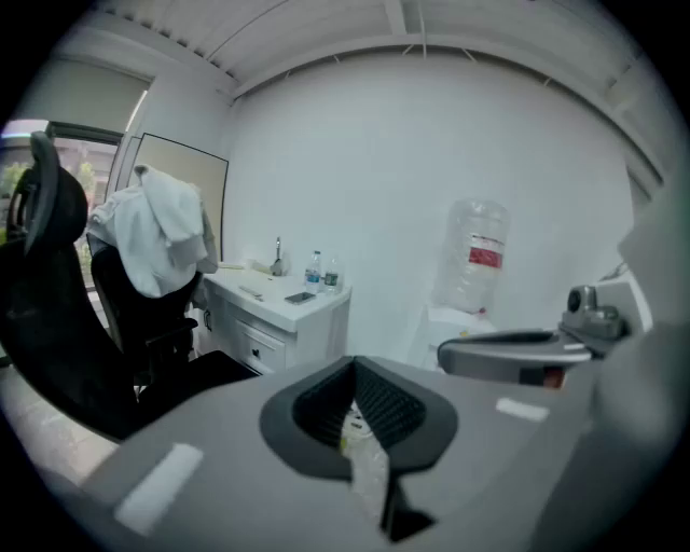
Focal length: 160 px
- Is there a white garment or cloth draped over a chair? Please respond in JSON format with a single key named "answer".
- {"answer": "yes"}
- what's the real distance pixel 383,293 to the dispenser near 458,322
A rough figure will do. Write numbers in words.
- fourteen inches
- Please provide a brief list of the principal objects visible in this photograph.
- Chairs, white garment, cabinet, bottles, phone, water jug, gripper
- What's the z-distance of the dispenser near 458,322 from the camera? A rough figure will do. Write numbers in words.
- twenty inches
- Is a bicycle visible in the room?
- No, none is visible.
